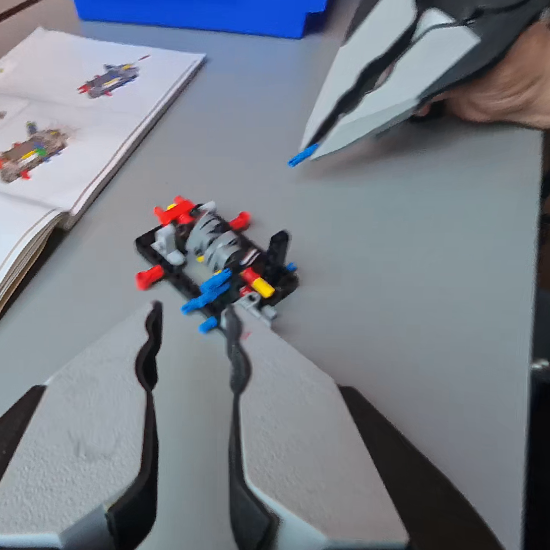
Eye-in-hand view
Q1. Could you figure out which of the spot at (150,131) and the grey table seen at (393,332) is farther away?
A1. The spot at (150,131)

Q2. Between the partly built Lego assembly seen at (215,264) and the spot at (384,88), how far is it in millimetres? Roughly is fine.
A2. 150 mm

Q3. Compared with the partly built Lego assembly seen at (215,264), is the spot at (384,88) closer to the camera?
A3. No

Q4. Farther one, the spot at (131,255) or the spot at (298,455)?
A4. The spot at (131,255)

Q5. What's the as-the-crow-flies distance from the grey table seen at (393,332) to the spot at (436,437) in millimetres? Roughly is fine.
A5. 59 mm

Q6. I need to know: is the spot at (436,437) nearer the camera than the spot at (64,141) is?
A6. Yes

Q7. If you stretched a string from the spot at (64,141) straight to the spot at (131,255), how long would it be in millimetres? Roughly is fine.
A7. 140 mm

